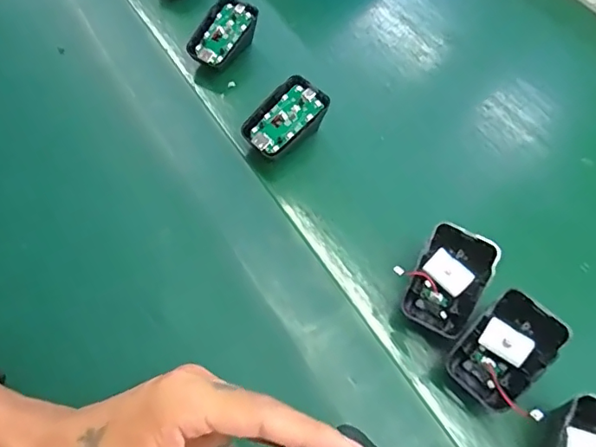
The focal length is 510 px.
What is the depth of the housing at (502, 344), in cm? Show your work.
Edges: (544, 308), (467, 393)
True span ≈ 7.2 cm
Span in the image = √((544 - 467)² + (393 - 308)²) = 115 px
Distance from the camera = focal length × true span / span in the image = 510 × 7.2 / 115 = 31.9 cm
